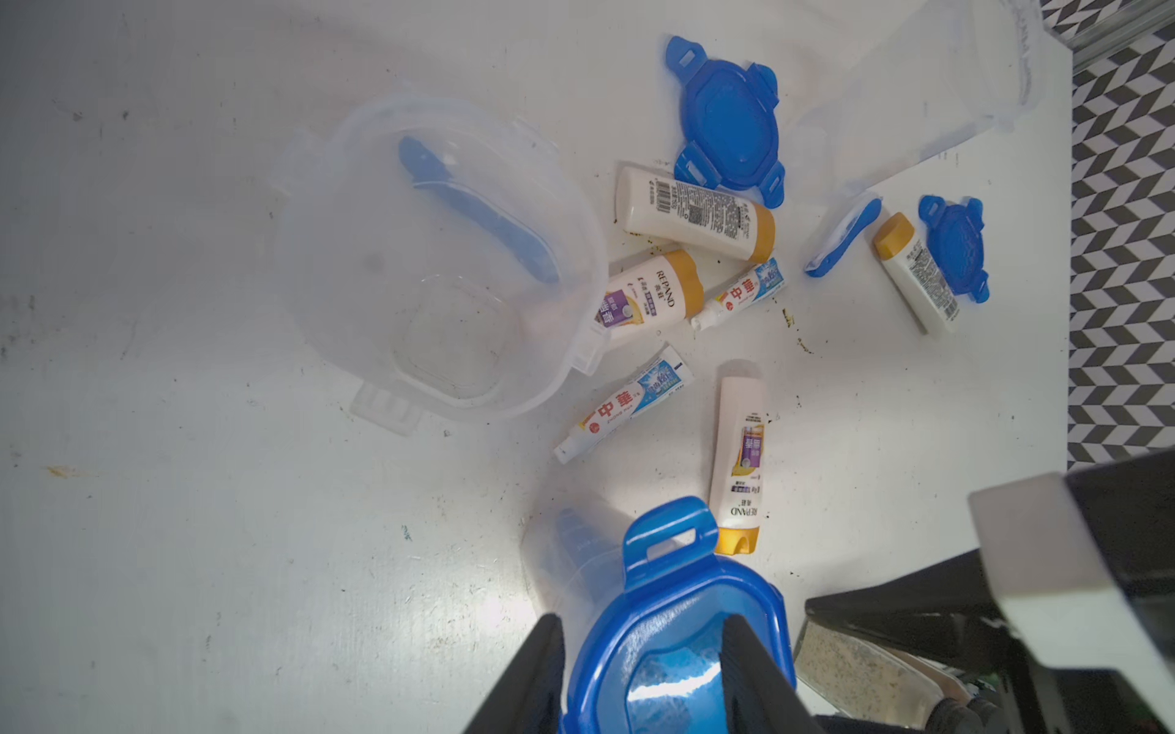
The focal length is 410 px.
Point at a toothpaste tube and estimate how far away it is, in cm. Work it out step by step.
Position in the image: (663, 375)
Edge pixels: (563, 463), (682, 361)
Apparent size = sqrt((682 - 563)^2 + (463 - 361)^2) = 157 px
True size: about 10.6 cm
Depth = focal length * true size / apparent size = 410 * 10.6 / 157 = 27.7 cm
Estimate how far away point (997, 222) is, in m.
0.478
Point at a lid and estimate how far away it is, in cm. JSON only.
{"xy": [728, 95], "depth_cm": 31.1}
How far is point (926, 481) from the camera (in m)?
0.417
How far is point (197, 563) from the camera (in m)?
0.195
